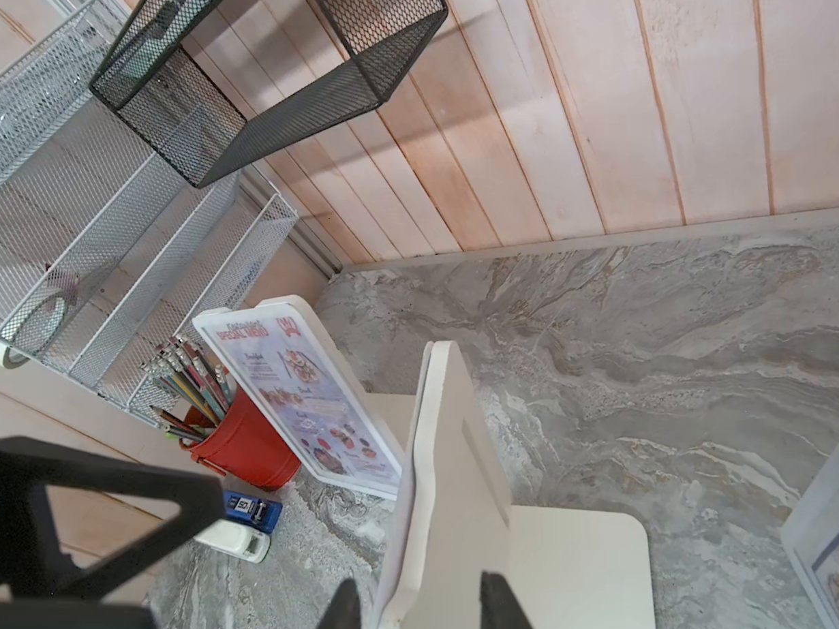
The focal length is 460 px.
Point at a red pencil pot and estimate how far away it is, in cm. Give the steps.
Location: (243, 442)
Endpoints: (219, 426), (286, 484)
Size in pixels = √((286 - 219)² + (484 - 426)²) = 89 px
True size ≈ 10.9 cm
Depth = focal length · true size / size in pixels = 460 · 10.9 / 89 = 56.3 cm
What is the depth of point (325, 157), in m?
0.644
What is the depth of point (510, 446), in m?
0.413
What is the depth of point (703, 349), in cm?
35.8
